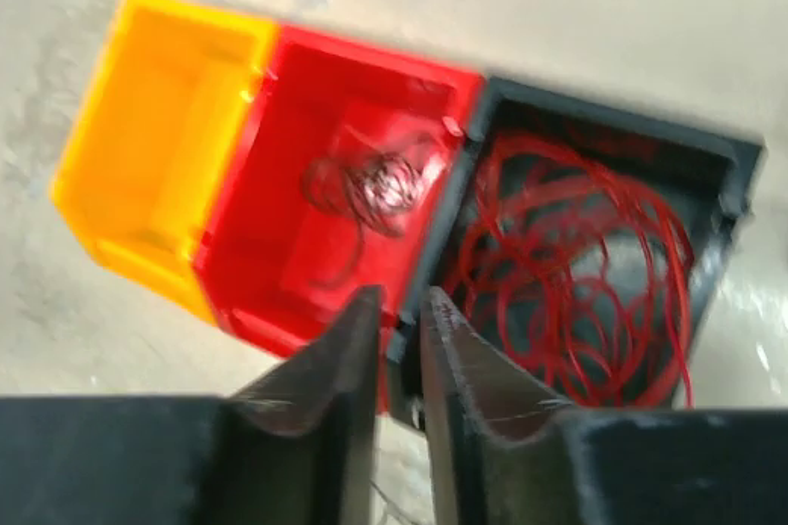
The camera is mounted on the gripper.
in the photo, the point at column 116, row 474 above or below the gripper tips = Below.
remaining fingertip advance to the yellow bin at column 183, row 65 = 0.26 meters.
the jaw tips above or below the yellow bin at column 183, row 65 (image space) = Below.
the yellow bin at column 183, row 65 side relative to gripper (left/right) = Left.
